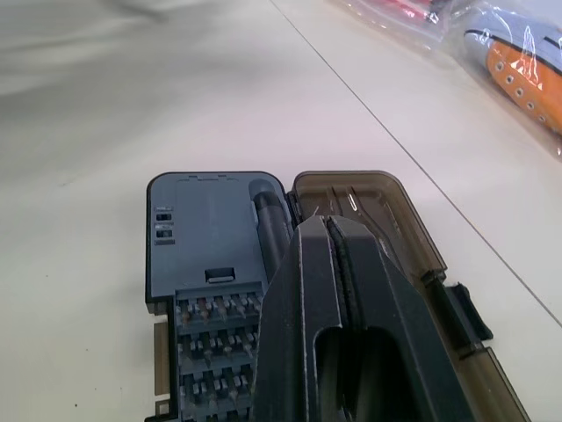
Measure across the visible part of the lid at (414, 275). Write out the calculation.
True span ≈ 15.7 cm
Opposite edges: (321, 172), (506, 376)
Span in the image = √((506 − 321)² + (376 − 172)²) = 275 px
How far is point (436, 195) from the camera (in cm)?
27.1
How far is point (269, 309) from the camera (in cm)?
6.3
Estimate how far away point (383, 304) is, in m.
0.061
